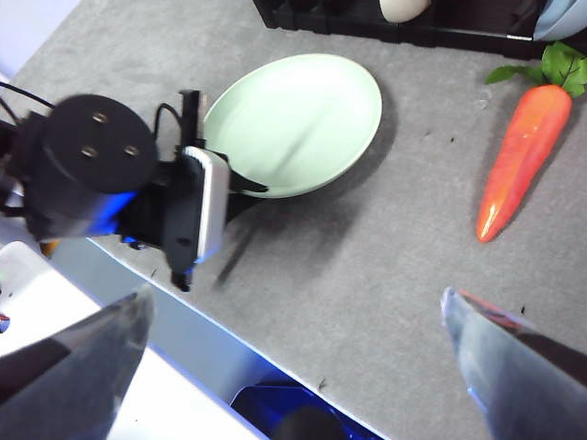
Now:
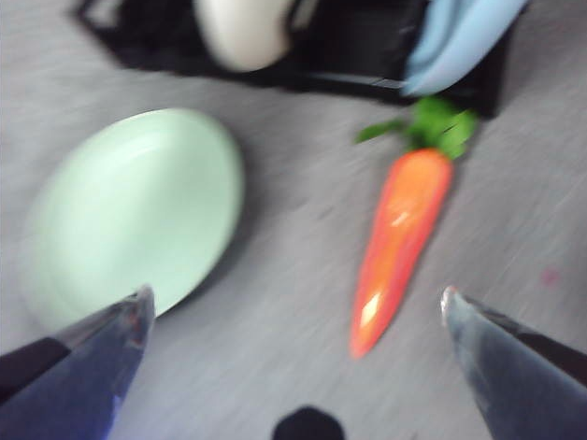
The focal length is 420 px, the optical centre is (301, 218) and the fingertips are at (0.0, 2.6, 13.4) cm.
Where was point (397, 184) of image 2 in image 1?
[524, 111]
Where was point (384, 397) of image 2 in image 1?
[503, 274]
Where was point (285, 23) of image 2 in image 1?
out of view
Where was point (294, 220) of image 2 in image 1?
[423, 144]
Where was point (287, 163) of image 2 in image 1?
[419, 101]
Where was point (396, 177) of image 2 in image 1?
[523, 105]
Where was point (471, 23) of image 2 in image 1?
out of view
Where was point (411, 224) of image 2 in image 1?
[534, 145]
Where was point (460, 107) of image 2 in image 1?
[583, 54]
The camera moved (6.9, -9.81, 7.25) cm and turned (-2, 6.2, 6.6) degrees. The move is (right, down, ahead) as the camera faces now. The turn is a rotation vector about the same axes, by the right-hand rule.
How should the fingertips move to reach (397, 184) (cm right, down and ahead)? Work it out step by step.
Same point in image 1: (524, 111)
Lens distortion: small
Without the rotation = (524, 111) rotated by (2, -6.2, -6.6) degrees = (457, 79)
Parallax in y = 79 - 184 = -105 px
Pixels from centre = 79 - 218 = -139 px
Depth = (focal length * move down - pixels from centre * move ahead) / parallax = (420 * (-9.81) - (-139) * 7.25) / (-105) = (-4120.2 - (-1007.75)) / (-105) = -3112.45 / (-105) = 29.6 cm
Right of the camera = (x - centre x) * depth / focal length = (397 - 301) * 29.6 / 420 = 6.8 cm
Down from the camera = (y - centre y) * depth / focal length = (184 - 218) * 29.6 / 420 = -2.4 cm
From the fingertips = (right, down, depth) - fingertips = (6.8, -2.4, 29.6) - (0.0, 2.6, 13.4) = (6.8, -5.0, 16.2) cm
Between the fingers? no
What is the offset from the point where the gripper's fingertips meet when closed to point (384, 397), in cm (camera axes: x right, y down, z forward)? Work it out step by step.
Same point in image 1: (503, 274)
Lens distortion: small
Without the rotation = (503, 274) rotated by (2, -6.2, -6.6) degrees = (453, 237)
Parallax in y = 237 - 397 = -160 px
Pixels from centre = 237 - 218 = 19 px
Depth = (focal length * move down - pixels from centre * move ahead) / parallax = (420 * (-9.81) - 19 * 7.25) / (-160) = (-4120.2 - 137.75) / (-160) = -4257.95 / (-160) = 26.6 cm
Right of the camera = (x - centre x) * depth / focal length = (384 - 301) * 26.6 / 420 = 5.3 cm
Down from the camera = (y - centre y) * depth / focal length = (397 - 218) * 26.6 / 420 = 11.3 cm
From the fingertips = (right, down, depth) - fingertips = (5.3, 11.3, 26.6) - (0.0, 2.6, 13.4) = (5.3, 8.7, 13.2) cm
Between the fingers? no
